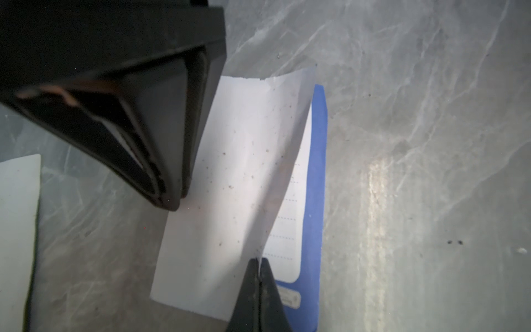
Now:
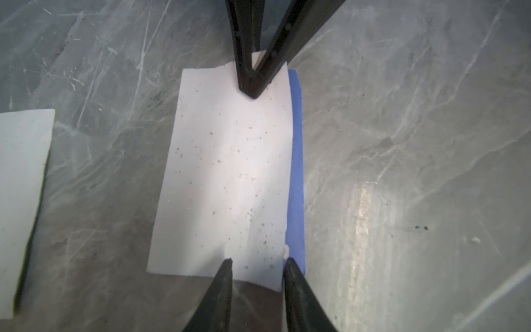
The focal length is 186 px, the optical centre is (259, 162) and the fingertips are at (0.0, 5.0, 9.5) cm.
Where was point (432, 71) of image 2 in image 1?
[446, 57]
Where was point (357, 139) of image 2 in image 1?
[368, 147]
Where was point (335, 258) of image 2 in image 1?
[358, 288]
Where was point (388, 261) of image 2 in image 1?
[420, 285]
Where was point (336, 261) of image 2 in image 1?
[360, 291]
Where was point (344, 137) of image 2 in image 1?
[353, 147]
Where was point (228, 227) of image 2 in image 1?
[234, 262]
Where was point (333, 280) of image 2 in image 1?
[359, 314]
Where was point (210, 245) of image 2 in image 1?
[214, 280]
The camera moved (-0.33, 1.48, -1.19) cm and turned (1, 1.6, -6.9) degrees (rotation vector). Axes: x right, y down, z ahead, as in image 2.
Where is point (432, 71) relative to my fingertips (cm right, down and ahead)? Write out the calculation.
Same point in image 1: (446, 57)
Lens distortion: small
With the camera's turn undone = (446, 57) rotated by (-1, -1.6, 6.9) degrees = (445, 86)
Disparity in y = 86 - 71 = 15 px
Pixels from centre = 86 - 162 = -76 px
Depth = (focal length * move down - pixels from centre * move ahead) / disparity = (186 * 1.48 - (-76) * (-1.19)) / 15 = (275.28 - 90.44) / 15 = 184.84 / 15 = 12.3 cm
Right of the camera ~ 11.5 cm
Down from the camera ~ -5.7 cm
Offset = (right, down, depth) - fingertips = (11.5, -5.7, 12.3) - (0.0, 5.0, 9.5) = (11.5, -10.7, 2.8) cm
Between the fingers? no
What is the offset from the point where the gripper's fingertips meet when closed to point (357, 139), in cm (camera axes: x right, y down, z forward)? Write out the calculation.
Same point in image 1: (368, 147)
Lens distortion: small
With the camera's turn undone = (368, 147) rotated by (-1, -1.6, 6.9) degrees = (362, 163)
Disparity in y = 163 - 139 = 24 px
Pixels from centre = 163 - 162 = 1 px
Depth = (focal length * move down - pixels from centre * move ahead) / disparity = (186 * 1.48 - 1 * (-1.19)) / 24 = (275.28 - (-1.19)) / 24 = 276.47 / 24 = 11.5 cm
Right of the camera = (x - centre x) * depth / focal length = (357 - 259) * 11.5 / 186 = 6.1 cm
Down from the camera = (y - centre y) * depth / focal length = (139 - 162) * 11.5 / 186 = -1.4 cm
Offset = (right, down, depth) - fingertips = (6.1, -1.4, 11.5) - (0.0, 5.0, 9.5) = (6.1, -6.4, 2.0) cm
Between the fingers? no
